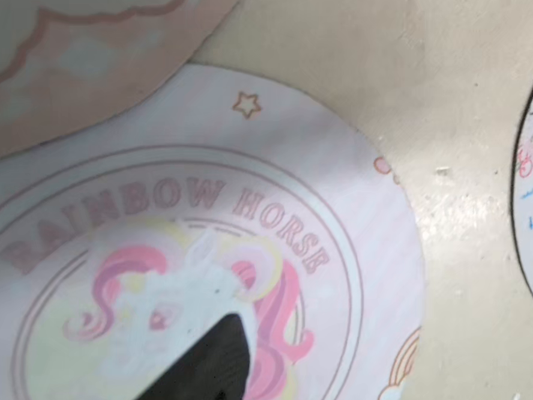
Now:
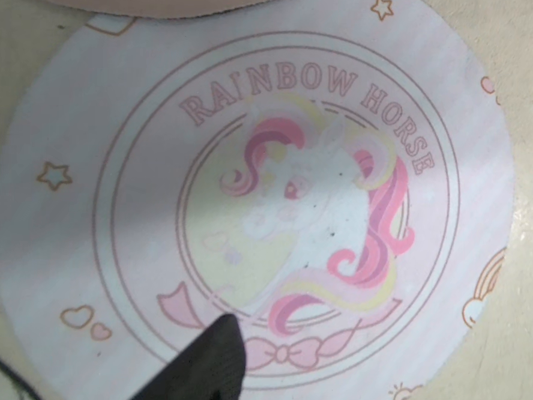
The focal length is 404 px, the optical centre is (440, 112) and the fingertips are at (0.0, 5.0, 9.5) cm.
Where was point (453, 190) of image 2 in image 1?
[354, 281]
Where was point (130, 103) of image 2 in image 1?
out of view
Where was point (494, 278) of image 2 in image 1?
[410, 360]
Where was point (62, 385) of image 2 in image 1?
out of view
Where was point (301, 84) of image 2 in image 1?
[155, 205]
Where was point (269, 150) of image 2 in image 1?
[124, 282]
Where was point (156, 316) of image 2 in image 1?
out of view
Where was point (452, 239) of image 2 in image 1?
[358, 331]
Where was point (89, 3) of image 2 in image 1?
out of view
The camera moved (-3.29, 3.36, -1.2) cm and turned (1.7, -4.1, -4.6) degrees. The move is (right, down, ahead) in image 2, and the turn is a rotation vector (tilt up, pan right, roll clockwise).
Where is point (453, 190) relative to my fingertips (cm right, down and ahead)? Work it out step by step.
Match in image 1: (354, 281)
Lens distortion: small
Corrected for the turn = (354, 281) rotated by (-1.7, 4.1, 4.6) degrees = (369, 286)
Disparity in y = 286 - 190 = 96 px
Pixels from centre = 286 - 112 = 174 px
Depth = (focal length * move down - pixels from centre * move ahead) / disparity = (404 * 3.36 - 174 * (-1.2)) / 96 = (1357.44 - (-208.8)) / 96 = 1566.24 / 96 = 16.3 cm
Right of the camera ≈ 0.5 cm
Down from the camera ≈ 3.0 cm
From the fingertips = (right, down, depth) - fingertips = (0.5, 3.0, 16.3) - (0.0, 5.0, 9.5) = (0.5, -2.0, 6.8) cm
If I closed now, would that point be between the fingertips? no
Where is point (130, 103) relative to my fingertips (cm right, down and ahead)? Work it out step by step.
Match in image 1: out of view, so can't triangulate
Depth ≈ 12.8 cm
Right of the camera = (x - centre x) * depth / focal length = (130 - 440) * 12.8 / 404 = -9.8 cm
Down from the camera = (y - centre y) * depth / focal length = (103 - 112) * 12.8 / 404 = -0.3 cm
From the fingertips = (right, down, depth) - fingertips = (-9.8, -0.3, 12.8) - (0.0, 5.0, 9.5) = (-9.8, -5.3, 3.3) cm
If I closed now, would that point be between the fingertips? no
